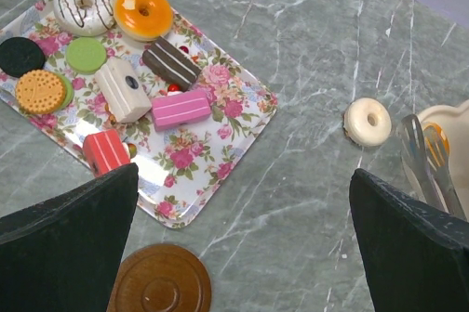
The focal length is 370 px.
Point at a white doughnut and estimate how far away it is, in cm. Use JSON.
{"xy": [84, 12], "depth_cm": 41.2}
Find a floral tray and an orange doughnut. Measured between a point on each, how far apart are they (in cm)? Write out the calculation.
Floral tray: at (185, 162), depth ≈ 43.5 cm
Orange doughnut: at (143, 15), depth ≈ 43.7 cm
Offset in the image plane ≈ 18.4 cm
Depth offset = 43.7 - 43.5 = 0.2 cm
Straight-line distance = sqrt(offset in the image plane^2 + depth offset^2) = sqrt(18.4^2 + 0.2^2) = 18.4 cm
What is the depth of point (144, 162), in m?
0.420
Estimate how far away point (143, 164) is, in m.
0.419
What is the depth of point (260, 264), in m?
0.435
